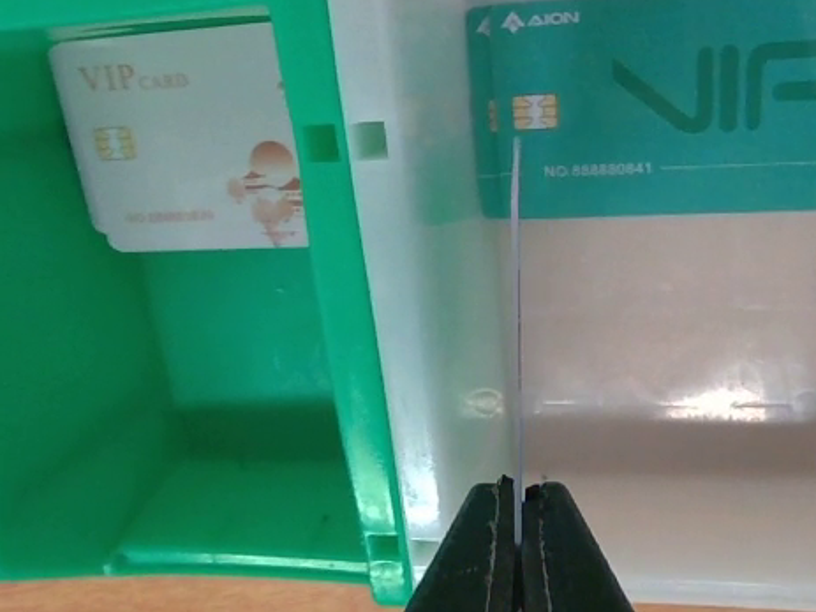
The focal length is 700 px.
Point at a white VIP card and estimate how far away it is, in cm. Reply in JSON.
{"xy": [178, 122], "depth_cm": 18.3}
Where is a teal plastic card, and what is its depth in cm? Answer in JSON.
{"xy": [716, 99], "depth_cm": 16.5}
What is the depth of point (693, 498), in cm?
21.4
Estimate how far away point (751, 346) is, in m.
0.206
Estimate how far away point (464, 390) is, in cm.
15.9
